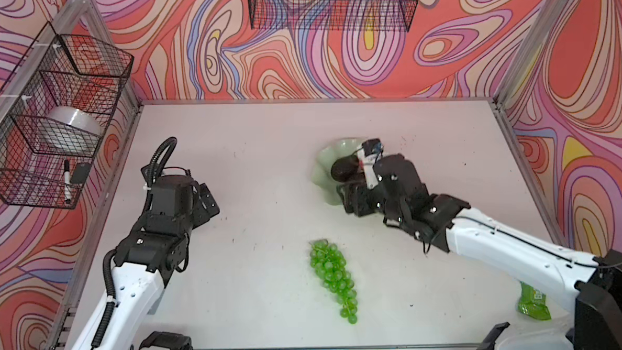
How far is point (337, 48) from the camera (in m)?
1.139
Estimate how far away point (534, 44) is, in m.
1.100
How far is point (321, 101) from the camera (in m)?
1.282
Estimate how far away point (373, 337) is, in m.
0.809
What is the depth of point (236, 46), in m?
1.119
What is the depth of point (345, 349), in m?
0.791
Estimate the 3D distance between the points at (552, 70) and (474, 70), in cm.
21.0
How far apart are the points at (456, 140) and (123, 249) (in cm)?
94.5
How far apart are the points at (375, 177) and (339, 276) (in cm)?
29.3
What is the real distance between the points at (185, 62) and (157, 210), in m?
0.677
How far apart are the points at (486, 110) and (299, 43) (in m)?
0.642
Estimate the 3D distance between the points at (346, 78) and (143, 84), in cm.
64.5
